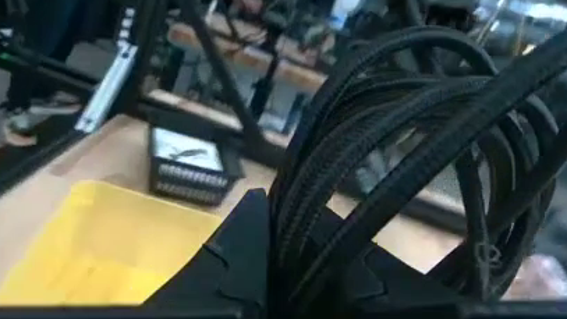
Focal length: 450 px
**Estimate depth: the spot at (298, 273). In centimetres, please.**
approximately 8 cm

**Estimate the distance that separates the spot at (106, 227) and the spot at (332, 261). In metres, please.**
approximately 0.34 m

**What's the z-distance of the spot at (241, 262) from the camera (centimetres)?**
approximately 7 cm

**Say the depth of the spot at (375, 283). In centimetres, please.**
approximately 7 cm

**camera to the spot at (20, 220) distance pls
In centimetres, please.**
approximately 38 cm

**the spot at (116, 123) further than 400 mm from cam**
yep

